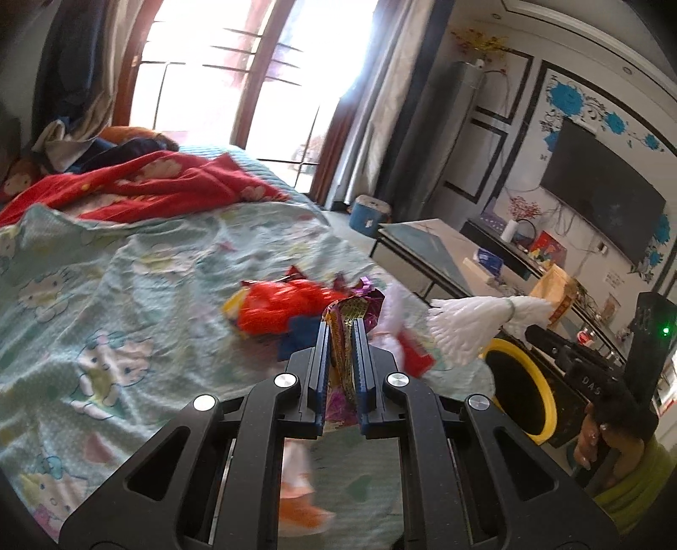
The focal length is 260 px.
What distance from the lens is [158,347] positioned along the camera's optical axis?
0.702 ft

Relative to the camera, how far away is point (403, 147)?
2136mm

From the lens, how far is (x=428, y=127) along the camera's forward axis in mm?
2062

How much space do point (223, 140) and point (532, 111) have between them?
2.69m

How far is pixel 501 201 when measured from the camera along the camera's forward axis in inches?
81.62

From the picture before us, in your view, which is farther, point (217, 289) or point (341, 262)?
point (341, 262)

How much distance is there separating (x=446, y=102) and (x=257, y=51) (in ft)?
5.53

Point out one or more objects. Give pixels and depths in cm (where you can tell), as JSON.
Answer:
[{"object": "red blanket", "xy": [160, 186], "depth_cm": 40.1}, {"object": "pale blue cartoon sheet", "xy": [126, 296], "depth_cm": 24.1}, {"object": "red wrapper", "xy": [283, 311], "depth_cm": 24.5}, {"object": "TV", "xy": [605, 186]}]

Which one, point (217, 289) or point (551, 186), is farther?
point (551, 186)

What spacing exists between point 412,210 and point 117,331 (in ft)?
8.28

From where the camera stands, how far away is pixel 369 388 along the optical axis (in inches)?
2.84

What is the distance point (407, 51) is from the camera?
1410 millimetres

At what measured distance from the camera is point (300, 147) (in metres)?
1.90

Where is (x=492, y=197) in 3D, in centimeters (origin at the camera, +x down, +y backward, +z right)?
(-69.9, -215.0, 149.4)

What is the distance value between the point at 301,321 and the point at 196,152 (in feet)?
4.06

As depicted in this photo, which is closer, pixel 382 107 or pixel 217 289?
pixel 217 289

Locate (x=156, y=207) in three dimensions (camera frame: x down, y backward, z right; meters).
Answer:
(-0.109, -0.367, -0.320)

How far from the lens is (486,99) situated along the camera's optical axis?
188.3 cm
